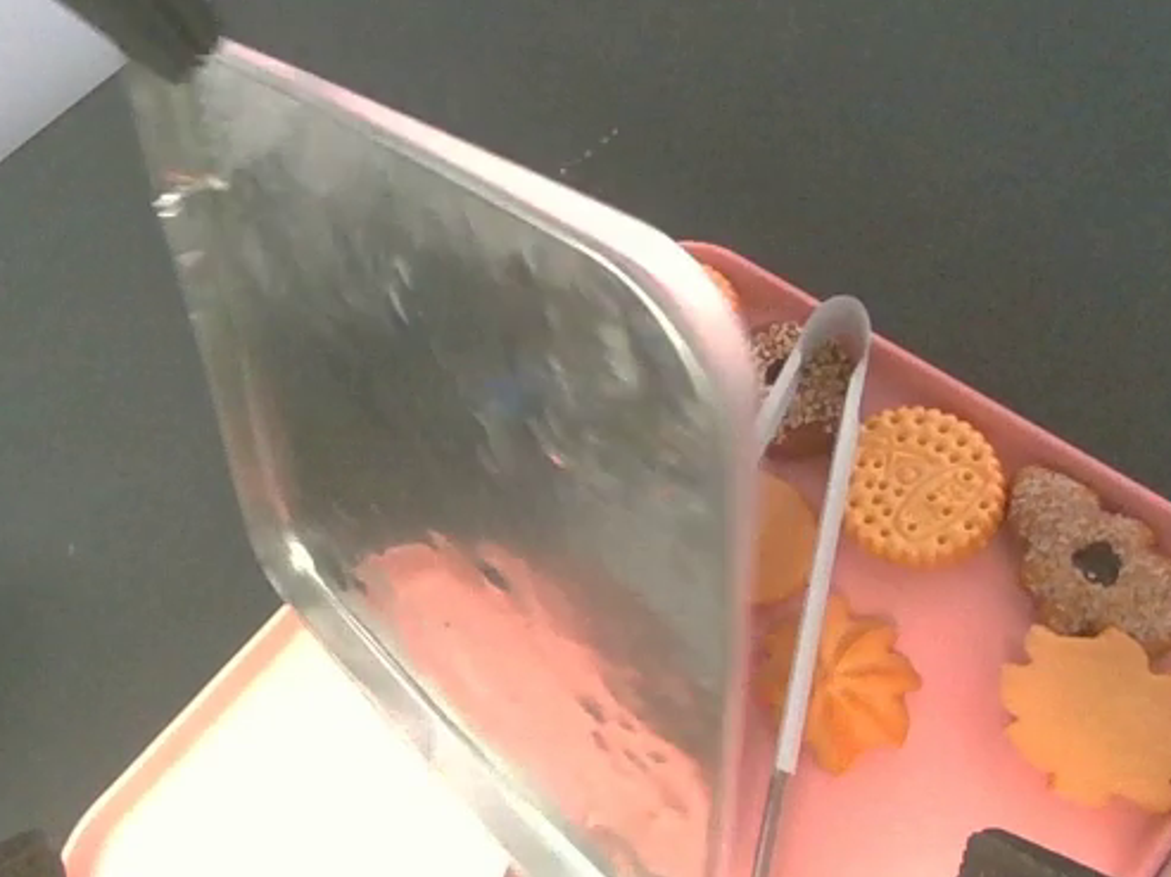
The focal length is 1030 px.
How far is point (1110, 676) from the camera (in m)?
0.248
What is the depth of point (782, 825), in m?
0.266
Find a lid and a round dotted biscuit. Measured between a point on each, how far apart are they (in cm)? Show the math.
Lid: pixel (478, 352), depth ≈ 16.3 cm
Round dotted biscuit: pixel (927, 495), depth ≈ 28.8 cm
Gap across the image ≈ 13.2 cm
Depth gap = 28.8 - 16.3 = 12.5 cm
Straight-line distance = √(gap across the image² + depth gap²) = √(13.2² + 12.5²) = 18.2 cm
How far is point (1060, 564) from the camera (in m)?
0.267
